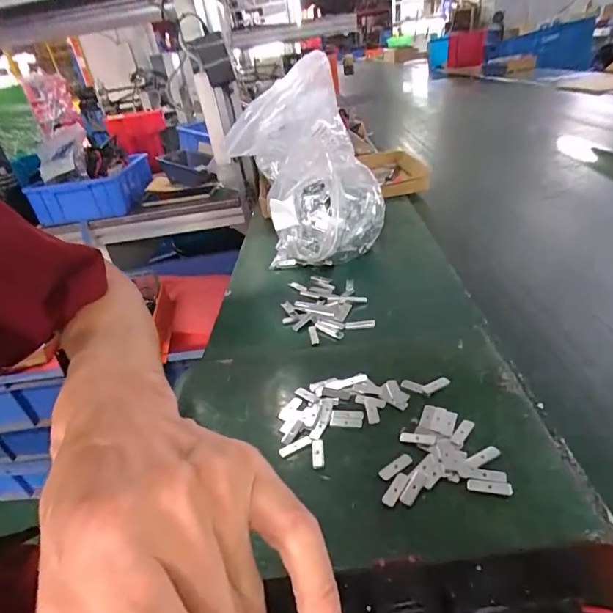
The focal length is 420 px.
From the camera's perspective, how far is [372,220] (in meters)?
0.507

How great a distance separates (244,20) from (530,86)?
1.427 meters

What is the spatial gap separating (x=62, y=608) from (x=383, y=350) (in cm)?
31.3

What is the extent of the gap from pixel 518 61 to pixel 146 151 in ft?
4.703

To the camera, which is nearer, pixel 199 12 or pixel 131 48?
pixel 199 12

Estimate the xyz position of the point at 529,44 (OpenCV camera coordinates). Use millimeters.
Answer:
(929, -1090, 1736)

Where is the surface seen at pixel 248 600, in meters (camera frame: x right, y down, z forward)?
(-0.019, 0.097, 0.138)

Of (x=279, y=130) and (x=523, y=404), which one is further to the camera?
(x=279, y=130)

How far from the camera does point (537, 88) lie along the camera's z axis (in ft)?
4.129

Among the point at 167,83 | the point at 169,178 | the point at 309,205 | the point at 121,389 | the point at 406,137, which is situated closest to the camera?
the point at 121,389

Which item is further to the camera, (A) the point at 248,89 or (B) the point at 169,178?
(A) the point at 248,89

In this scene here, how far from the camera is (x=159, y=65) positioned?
1.883 m

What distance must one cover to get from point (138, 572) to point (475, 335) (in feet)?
1.105

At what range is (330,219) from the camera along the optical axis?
1.689ft

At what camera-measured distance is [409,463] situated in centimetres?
28.3

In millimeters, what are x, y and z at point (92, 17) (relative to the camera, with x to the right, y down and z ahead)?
(-295, -398, 574)

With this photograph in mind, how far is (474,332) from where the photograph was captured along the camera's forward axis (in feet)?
1.274

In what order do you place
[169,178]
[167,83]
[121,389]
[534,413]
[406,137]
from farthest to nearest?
[167,83], [406,137], [169,178], [534,413], [121,389]

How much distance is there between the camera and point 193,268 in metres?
0.971

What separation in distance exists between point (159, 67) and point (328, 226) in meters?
1.814

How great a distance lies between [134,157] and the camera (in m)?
1.023

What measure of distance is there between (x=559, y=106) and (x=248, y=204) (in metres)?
0.967

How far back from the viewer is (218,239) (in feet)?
3.093
